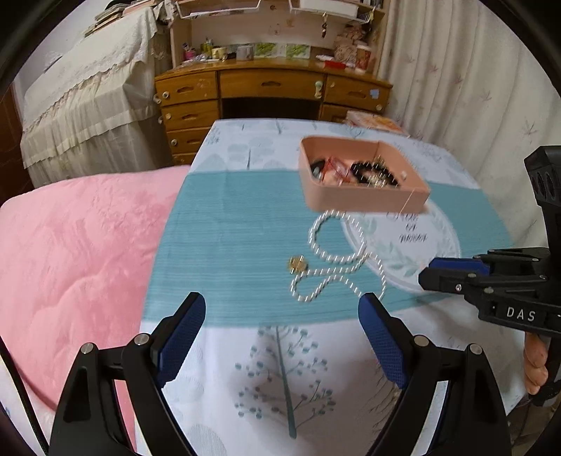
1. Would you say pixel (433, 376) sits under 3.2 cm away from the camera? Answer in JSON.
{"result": false}
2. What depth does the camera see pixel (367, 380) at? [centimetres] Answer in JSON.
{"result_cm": 15}
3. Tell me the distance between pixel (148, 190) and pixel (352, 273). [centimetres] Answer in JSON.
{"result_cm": 51}
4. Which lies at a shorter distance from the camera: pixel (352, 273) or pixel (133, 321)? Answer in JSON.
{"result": "pixel (352, 273)"}
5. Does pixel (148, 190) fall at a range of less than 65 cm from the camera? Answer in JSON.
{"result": true}
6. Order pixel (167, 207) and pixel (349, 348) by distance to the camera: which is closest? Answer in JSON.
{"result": "pixel (349, 348)"}
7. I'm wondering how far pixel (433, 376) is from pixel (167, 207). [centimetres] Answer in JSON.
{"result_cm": 50}
